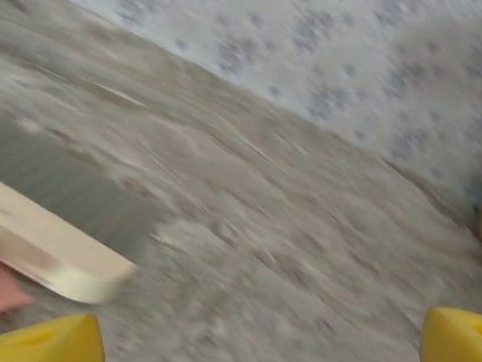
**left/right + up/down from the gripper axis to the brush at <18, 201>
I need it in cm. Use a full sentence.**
In gripper coordinates, pointing the fingers straight at the brush at <18, 201> calls for a shift of 15 cm to the left and 7 cm down.

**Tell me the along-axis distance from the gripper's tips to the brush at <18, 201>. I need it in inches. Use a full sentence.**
In the gripper's forward direction, the gap from the tips to the brush at <18, 201> measures 7 in.

